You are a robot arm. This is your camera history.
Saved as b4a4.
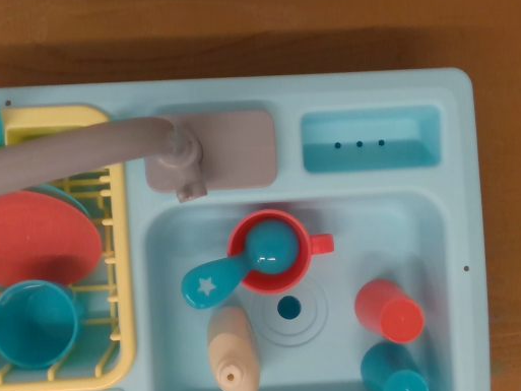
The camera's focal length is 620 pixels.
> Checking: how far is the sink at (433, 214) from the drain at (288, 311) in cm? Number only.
13.2
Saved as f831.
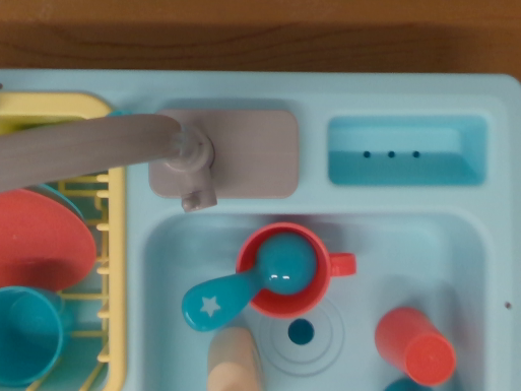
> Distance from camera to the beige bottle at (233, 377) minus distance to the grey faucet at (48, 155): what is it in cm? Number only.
14.6
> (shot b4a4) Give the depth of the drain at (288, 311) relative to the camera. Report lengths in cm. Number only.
47.4
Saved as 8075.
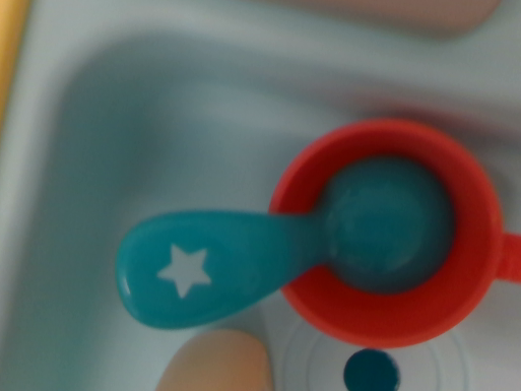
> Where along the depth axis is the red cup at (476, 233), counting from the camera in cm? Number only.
16.4
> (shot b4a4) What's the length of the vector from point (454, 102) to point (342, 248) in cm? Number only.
13.3
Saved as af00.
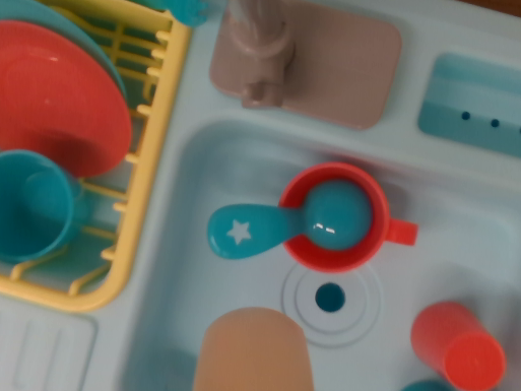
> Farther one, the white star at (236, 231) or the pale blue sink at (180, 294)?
pale blue sink
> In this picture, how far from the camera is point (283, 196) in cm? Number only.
33.2
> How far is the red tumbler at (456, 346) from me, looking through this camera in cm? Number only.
31.1
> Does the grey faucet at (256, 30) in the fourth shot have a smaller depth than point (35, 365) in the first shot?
Yes.
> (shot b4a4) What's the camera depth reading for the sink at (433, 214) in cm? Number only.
42.6
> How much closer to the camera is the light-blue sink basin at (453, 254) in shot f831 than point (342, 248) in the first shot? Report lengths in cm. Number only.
6.4
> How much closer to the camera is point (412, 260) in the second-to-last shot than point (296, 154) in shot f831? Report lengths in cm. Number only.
17.2
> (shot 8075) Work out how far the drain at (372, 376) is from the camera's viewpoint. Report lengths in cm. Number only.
20.2
